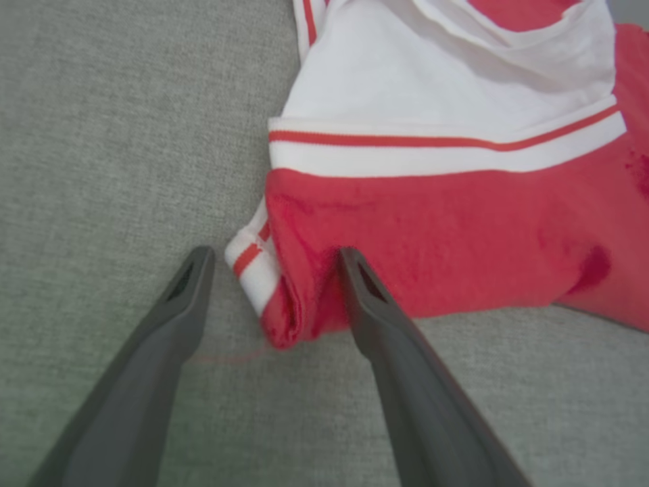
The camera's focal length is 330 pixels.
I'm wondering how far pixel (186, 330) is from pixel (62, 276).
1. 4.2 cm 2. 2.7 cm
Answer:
1
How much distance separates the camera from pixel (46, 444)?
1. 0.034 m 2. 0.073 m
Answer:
2
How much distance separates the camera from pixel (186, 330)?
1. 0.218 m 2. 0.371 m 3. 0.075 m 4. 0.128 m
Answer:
3
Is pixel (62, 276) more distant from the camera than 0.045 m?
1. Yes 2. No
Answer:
1
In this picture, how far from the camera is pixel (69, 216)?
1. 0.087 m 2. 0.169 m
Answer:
1
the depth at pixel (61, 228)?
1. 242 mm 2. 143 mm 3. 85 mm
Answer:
3
